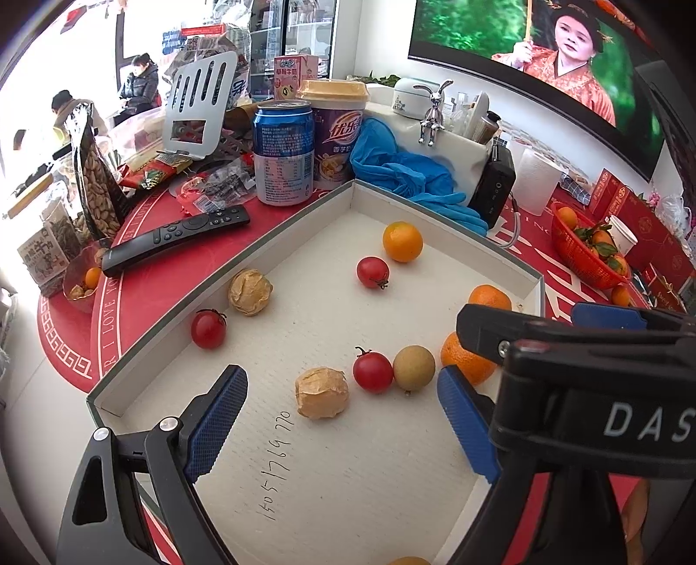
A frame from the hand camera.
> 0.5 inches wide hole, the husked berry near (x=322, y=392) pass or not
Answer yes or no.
No
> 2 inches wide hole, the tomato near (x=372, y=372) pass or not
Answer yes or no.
Yes
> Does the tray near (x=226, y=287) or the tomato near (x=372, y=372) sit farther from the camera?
The tray is farther.
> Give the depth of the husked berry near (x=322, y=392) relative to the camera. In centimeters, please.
Approximately 12.6 centimeters.
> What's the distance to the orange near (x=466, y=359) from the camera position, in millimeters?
It's about 140 millimeters away.
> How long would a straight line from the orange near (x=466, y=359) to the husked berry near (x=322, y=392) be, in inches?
They're about 3.3 inches apart.
